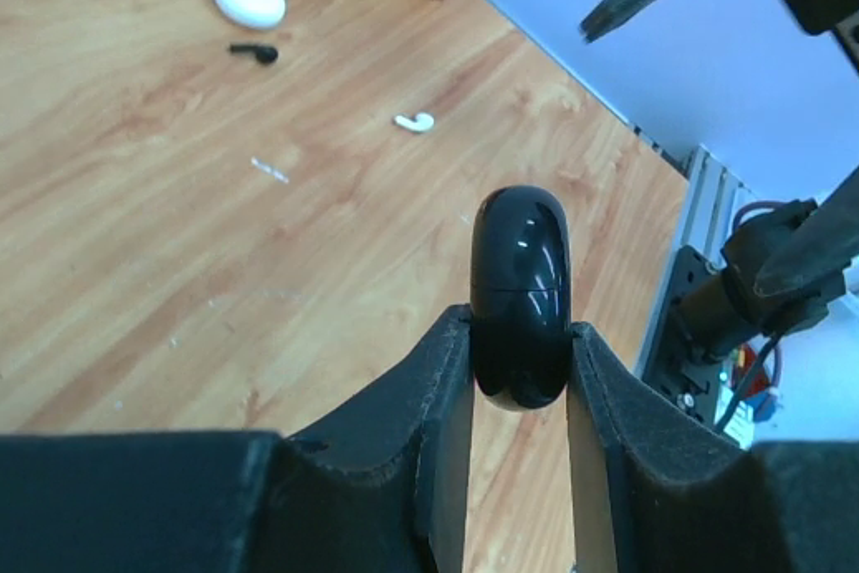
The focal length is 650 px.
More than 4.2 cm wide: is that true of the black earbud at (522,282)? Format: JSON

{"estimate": false}

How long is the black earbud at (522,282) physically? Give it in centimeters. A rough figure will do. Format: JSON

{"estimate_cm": 4}

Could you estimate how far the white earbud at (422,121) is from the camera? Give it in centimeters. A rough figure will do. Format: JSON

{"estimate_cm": 52}

